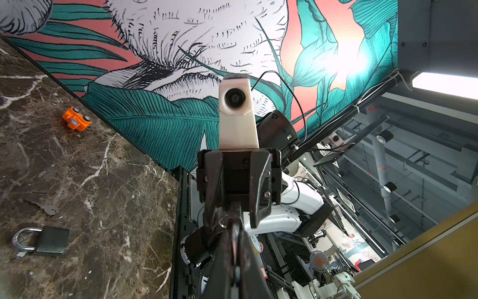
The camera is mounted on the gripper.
1. If objects are stored in an array ordered by image column, with index 0 at the left, which gets the last index: the dark padlock or the thin metal key at (x=235, y=248)?
the thin metal key
2. Taking error as where the robot ended minus where it should be, in image x increasing rightward: if it should be at the thin metal key at (x=235, y=248) but ended at the orange toy car, is the error negative or positive?
negative
3. If you read the image row by row starting at the top edge, which of the orange toy car or the thin metal key at (x=235, y=248) comes up first?
the orange toy car
4. If the orange toy car were pushed a little toward the left edge of the frame, would it get farther from the centre?
yes
5. If you cut the picture in two and binned the half with the dark padlock, which half, left or right, did you bin?
left
6. Seen from the camera, would moving leftward make the gripper's sideways miss of the loose key at (x=47, y=208) worse?
no
